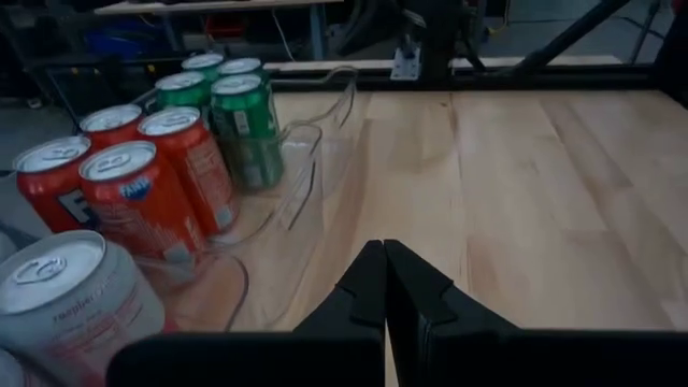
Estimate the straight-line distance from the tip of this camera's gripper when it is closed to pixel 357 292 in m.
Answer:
0.039

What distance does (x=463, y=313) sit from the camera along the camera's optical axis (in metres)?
0.062

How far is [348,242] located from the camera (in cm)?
34.8

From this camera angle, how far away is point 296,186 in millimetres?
433

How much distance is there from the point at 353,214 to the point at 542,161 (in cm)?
25.1

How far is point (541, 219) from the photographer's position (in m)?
0.352

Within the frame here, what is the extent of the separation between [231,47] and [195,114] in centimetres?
335.6

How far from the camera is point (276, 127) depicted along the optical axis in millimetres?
420

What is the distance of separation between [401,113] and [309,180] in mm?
220

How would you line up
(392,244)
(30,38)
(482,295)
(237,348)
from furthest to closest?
(30,38) → (482,295) → (392,244) → (237,348)

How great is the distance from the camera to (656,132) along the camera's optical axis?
0.464 metres

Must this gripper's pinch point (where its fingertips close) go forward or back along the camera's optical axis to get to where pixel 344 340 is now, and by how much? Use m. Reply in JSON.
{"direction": "back", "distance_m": 0.075}

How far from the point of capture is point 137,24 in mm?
2814

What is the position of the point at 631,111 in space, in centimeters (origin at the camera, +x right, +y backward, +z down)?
(42.8, -51.7, -12.8)

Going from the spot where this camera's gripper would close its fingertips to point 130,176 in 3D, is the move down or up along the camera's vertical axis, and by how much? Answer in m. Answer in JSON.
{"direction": "up", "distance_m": 0.034}

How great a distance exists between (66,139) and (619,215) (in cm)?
52.4

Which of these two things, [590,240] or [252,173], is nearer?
[590,240]

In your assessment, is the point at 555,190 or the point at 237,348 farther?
the point at 555,190

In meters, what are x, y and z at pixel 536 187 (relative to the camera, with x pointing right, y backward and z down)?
(0.216, -0.393, -0.010)

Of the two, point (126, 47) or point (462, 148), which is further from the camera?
point (126, 47)

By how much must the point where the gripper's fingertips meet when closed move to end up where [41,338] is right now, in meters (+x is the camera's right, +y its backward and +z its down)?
(-0.152, -0.051, 0.047)

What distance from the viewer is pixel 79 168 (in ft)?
0.883

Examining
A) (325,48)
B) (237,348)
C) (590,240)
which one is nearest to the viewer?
(237,348)

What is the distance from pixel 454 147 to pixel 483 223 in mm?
153

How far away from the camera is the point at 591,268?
300 millimetres

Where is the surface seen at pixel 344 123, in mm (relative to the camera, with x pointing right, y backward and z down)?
(-3, -557, -118)
